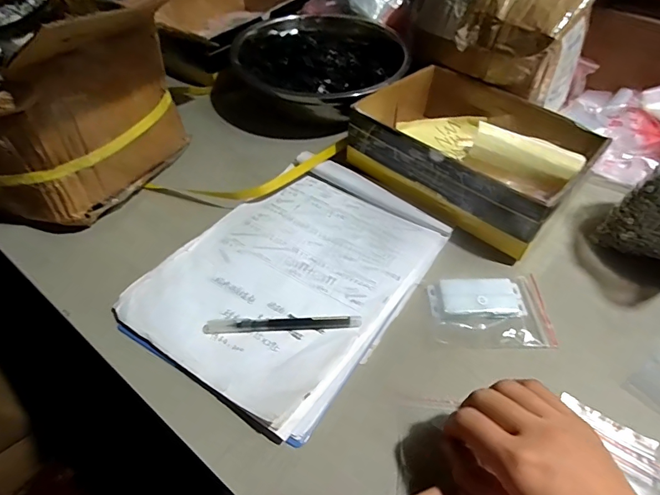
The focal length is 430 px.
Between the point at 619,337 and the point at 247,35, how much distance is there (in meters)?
0.617

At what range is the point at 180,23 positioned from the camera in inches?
30.04

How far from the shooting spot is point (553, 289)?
1.411 ft

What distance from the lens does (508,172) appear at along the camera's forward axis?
0.463 meters

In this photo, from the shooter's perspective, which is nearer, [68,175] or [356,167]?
[68,175]

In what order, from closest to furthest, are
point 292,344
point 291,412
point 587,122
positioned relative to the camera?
1. point 291,412
2. point 292,344
3. point 587,122

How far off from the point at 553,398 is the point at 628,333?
177 millimetres

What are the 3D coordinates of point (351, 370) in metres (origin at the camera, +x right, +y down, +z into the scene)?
(0.019, 0.111, 0.373)

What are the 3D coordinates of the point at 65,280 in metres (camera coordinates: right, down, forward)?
(-0.291, 0.040, 0.479)

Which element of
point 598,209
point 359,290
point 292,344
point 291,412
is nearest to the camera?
point 291,412

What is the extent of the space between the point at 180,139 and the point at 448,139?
0.344 m

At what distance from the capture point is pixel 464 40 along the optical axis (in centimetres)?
56.3

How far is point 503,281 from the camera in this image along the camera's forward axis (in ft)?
1.426

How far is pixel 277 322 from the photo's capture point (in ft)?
1.283

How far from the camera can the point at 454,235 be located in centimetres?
49.3

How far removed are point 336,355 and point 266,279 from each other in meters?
0.113

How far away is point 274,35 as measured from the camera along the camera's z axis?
0.680 metres

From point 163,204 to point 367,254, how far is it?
0.254m

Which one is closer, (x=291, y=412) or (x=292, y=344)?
(x=291, y=412)

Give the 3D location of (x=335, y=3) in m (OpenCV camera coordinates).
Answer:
(0.010, -0.371, 0.719)

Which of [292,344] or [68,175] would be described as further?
[68,175]

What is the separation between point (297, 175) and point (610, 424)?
404 millimetres

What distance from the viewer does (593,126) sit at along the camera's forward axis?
1.894ft
